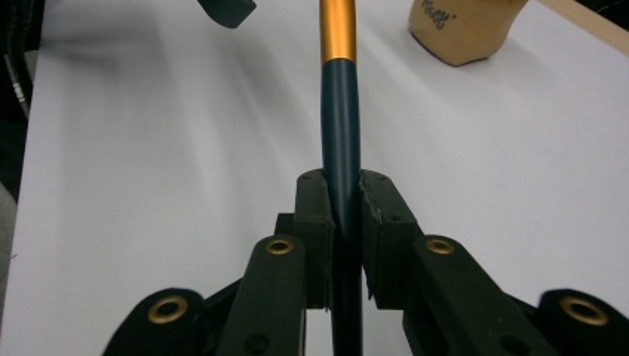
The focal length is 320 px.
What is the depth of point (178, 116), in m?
0.219
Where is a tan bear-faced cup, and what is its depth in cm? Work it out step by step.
Pixel: (459, 27)
Opposite edges: (413, 32), (506, 32)
Span in pixels = 506 - 413 = 93 px
Physical span ~ 7.4 cm
Depth = focal length * physical span / span in pixels = 320 * 7.4 / 93 = 25.5 cm
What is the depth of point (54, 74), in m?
0.235
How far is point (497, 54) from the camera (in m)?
0.293
